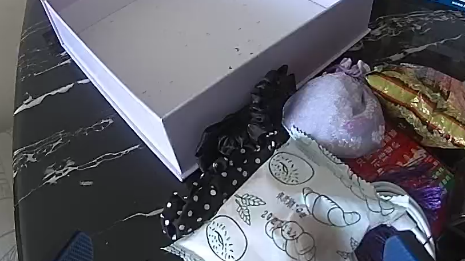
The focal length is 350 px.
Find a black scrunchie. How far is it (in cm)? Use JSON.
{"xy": [244, 128], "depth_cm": 21.7}
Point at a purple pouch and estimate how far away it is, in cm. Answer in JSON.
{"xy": [335, 117], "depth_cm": 20.3}
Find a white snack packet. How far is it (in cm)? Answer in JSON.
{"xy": [278, 242], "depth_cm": 15.4}
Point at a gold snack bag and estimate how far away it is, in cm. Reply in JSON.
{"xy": [426, 110], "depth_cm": 20.4}
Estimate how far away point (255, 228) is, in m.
0.161
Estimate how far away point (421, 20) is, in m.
0.330
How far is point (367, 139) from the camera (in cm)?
19.9
